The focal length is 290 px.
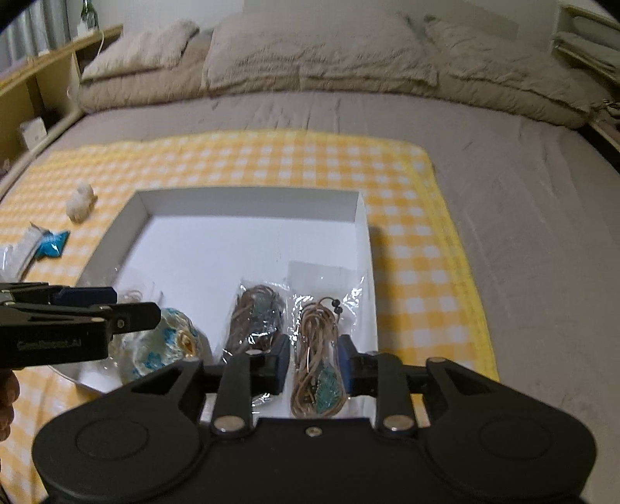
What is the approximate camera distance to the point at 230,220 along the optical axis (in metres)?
0.369

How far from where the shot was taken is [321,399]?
0.221 metres

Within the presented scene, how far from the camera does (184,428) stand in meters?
0.050

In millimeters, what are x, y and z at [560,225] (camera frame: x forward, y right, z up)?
(387, 453, 79)

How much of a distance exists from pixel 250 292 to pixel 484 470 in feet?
0.897

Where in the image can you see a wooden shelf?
(39, 96)

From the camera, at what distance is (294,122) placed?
564 mm

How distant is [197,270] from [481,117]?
836 millimetres

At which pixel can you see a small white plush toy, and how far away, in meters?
(81, 201), 0.372 meters

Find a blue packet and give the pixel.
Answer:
[52, 242]

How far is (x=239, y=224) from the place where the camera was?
0.364 metres

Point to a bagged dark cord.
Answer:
(256, 314)

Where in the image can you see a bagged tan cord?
(318,337)

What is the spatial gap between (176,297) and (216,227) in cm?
11.1

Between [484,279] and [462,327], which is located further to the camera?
[484,279]

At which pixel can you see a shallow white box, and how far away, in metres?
(248, 201), 0.356 metres

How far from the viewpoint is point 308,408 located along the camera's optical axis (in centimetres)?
22.0

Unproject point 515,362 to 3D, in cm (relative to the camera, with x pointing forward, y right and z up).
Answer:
(25.0, 21.9, -10.4)

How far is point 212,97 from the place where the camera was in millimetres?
699

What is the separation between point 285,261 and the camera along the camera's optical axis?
1.081 feet

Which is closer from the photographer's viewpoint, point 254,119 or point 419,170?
point 419,170

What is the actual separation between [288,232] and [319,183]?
118mm

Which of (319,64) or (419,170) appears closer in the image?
(419,170)
